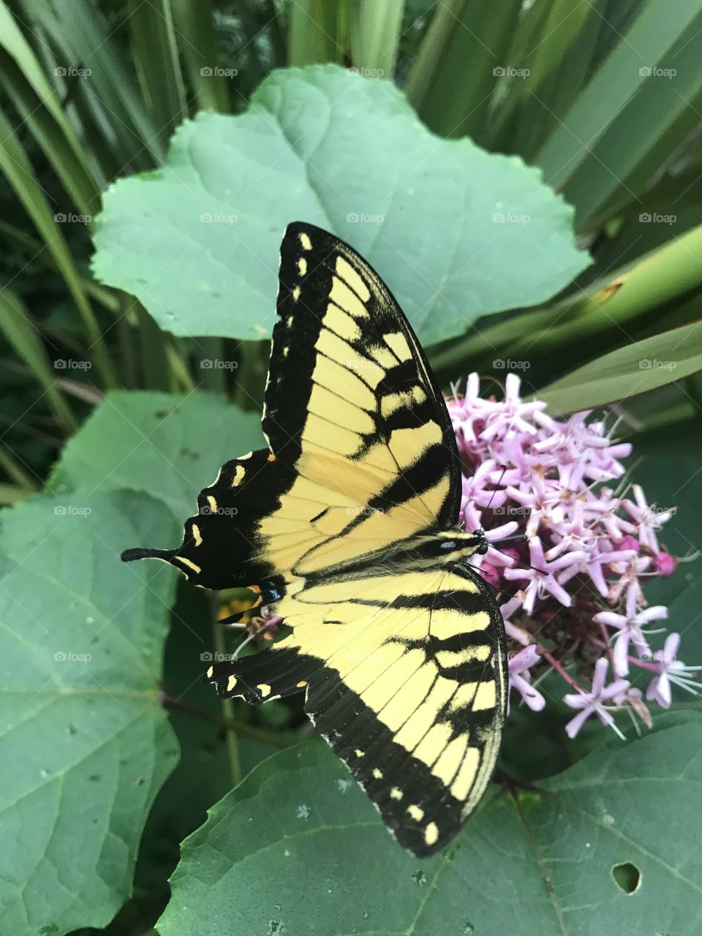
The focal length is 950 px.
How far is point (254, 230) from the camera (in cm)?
16.9
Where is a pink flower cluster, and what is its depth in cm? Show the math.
Pixel: (564, 553)
Edges: (474, 374), (648, 725)
Apparent size = sqrt((648 - 474)**2 + (725 - 374)**2) = 392 px
Physical size ~ 6.1 cm
Depth = focal length * physical size / apparent size = 950 * 6.1 / 392 = 14.8 cm
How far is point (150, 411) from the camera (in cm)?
18.9
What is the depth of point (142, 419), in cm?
18.8
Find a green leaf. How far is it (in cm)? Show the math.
Pixel: (337, 193)
Edges: (105, 208), (569, 216)
Apparent size = sqrt((569 - 105)**2 + (216 - 208)**2) = 464 px
Physical size ~ 8.4 cm
Depth = focal length * physical size / apparent size = 950 * 8.4 / 464 = 17.2 cm
